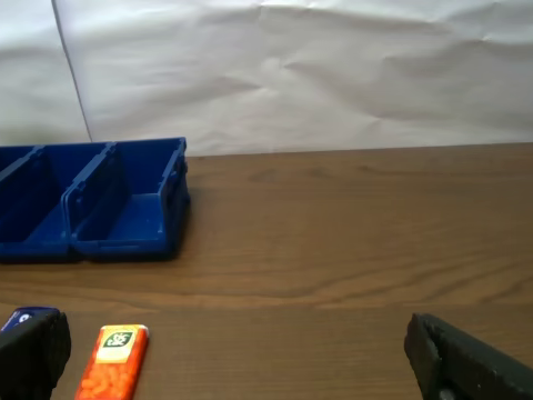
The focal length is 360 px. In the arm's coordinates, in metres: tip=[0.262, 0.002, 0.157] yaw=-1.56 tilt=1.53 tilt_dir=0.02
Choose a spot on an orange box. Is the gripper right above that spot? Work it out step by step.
Orange box: at (116, 356)
Spot straight below the gripper: below the picture
Gap right in the picture ≈ -0.105 m
Gap up in the picture ≈ 0.099 m
Picture right, in the arm's axes = (cos(yaw), sin(yaw)) = (cos(-1.56), sin(-1.56)) = (0.011, -1.000)
Picture up, in the arm's axes = (-sin(yaw), cos(yaw)) = (1.000, 0.011)
Move = gap right × picture right + gap up × picture up = -0.105 × (0.011, -1.000) + 0.099 × (1.000, 0.011) = (0.098, 0.106) m
Target = tip + move = (0.262, 0.002) + (0.098, 0.106) = (0.360, 0.108) m
Length of the move = √(0.098² + 0.106²) = 0.144 m
Lined up (within 0.02 m)? 0.144 ≥ 0.02, so no
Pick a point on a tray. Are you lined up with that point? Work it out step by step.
Tray: at (127, 217)
Spot straight below the gripper: below the picture
Gap right in the picture ≈ -0.163 m
Gap up in the picture ≈ 0.311 m
Picture right, in the arm's axes = (cos(yaw), sin(yaw)) = (cos(-1.56), sin(-1.56)) = (0.011, -1.000)
Picture up, in the arm's axes = (-sin(yaw), cos(yaw)) = (1.000, 0.011)
Move = gap right × picture right + gap up × picture up = -0.163 × (0.011, -1.000) + 0.311 × (1.000, 0.011) = (0.309, 0.166) m
Target = tip + move = (0.262, 0.002) + (0.309, 0.166) = (0.571, 0.168) m
Length of the move = √(0.309² + 0.166²) = 0.351 m
Lined up (within 0.02 m)? 0.351 ≥ 0.02, so no
